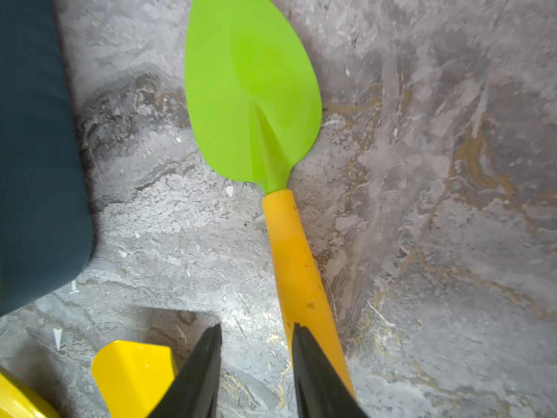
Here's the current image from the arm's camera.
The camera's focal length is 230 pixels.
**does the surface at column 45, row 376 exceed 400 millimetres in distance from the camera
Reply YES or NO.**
NO

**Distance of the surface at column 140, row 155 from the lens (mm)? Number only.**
153

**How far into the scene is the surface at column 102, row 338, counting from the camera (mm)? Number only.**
175

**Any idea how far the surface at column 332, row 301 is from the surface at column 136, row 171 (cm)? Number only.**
15.0

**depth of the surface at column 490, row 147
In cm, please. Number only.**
11.6

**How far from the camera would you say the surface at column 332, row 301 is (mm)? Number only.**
136

